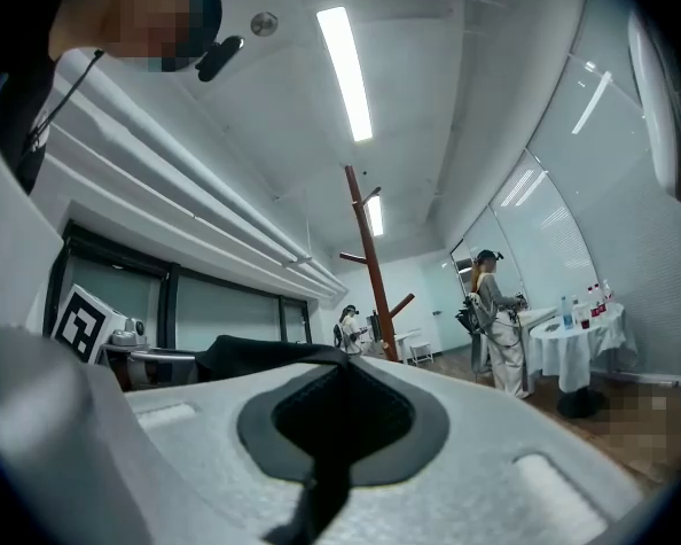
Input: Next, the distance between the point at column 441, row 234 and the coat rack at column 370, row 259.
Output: 4.76 m
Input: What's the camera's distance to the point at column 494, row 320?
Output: 1.48 m
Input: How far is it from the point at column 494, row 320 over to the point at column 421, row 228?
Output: 3.76 m
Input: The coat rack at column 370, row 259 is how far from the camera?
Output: 0.54 m
